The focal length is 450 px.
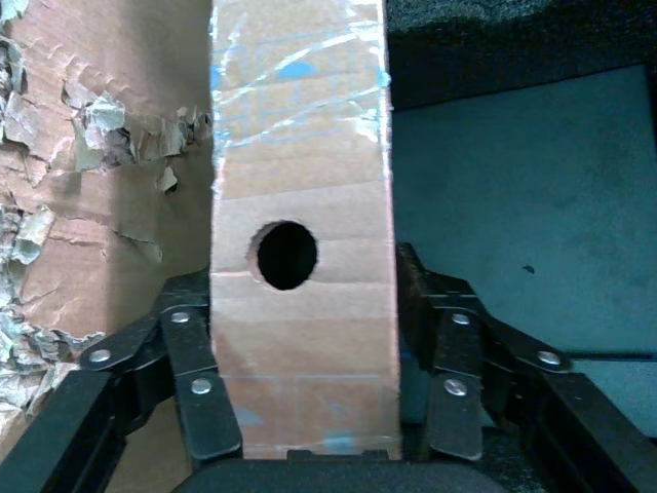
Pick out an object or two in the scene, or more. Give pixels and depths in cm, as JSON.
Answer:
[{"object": "box", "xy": [303, 204], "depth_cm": 12.5}]

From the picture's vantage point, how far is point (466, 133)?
31.1 cm

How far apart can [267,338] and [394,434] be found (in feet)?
0.137

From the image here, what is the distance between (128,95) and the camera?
0.159 meters

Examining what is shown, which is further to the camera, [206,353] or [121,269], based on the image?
[121,269]

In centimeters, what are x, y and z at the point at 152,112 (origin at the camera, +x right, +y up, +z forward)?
(-7.0, 5.3, 17.1)

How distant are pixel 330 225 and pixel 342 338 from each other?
3.1 centimetres

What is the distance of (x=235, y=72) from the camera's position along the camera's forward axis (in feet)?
0.431

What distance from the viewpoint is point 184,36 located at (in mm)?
194

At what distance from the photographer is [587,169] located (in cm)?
28.9

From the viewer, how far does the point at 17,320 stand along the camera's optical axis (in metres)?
0.118

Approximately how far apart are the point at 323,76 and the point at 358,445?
0.102 metres

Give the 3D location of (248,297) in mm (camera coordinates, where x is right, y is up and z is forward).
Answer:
(-23, -14, 125)

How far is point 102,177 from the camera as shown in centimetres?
14.5

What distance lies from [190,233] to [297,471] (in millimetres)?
136

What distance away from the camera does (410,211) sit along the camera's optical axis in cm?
32.1

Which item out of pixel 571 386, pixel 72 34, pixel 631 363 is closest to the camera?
pixel 571 386

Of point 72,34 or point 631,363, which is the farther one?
point 631,363
